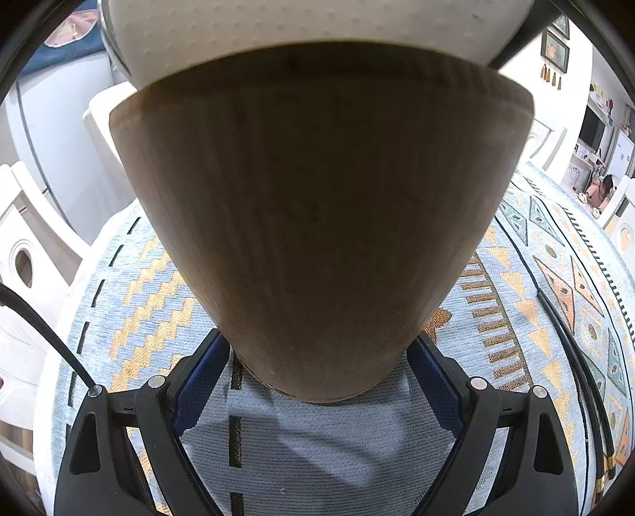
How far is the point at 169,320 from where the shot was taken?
5.03 inches

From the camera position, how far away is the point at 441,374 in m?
0.076

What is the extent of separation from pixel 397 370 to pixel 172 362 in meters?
0.121

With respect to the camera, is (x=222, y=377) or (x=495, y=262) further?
(x=495, y=262)

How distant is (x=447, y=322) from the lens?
4.94 inches

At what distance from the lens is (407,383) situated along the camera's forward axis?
10.5 cm

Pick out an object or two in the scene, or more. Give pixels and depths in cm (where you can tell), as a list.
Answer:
- utensil holder (318,222)
- patterned tablecloth (131,318): 12.6 cm

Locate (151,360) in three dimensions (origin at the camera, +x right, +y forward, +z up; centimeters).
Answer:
(-9.3, 11.0, -5.5)

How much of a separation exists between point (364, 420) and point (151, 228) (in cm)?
21.6

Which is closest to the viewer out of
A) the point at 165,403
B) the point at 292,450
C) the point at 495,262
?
the point at 165,403

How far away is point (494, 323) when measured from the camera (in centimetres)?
12.2

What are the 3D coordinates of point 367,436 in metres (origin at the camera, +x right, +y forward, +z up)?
(0.024, 0.089, -0.078)

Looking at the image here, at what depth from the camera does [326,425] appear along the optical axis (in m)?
0.094

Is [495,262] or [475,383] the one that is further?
[495,262]

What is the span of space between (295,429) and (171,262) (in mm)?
137

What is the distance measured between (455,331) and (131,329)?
19.9 centimetres

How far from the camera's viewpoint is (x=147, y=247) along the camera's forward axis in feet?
0.547

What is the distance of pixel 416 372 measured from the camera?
98mm
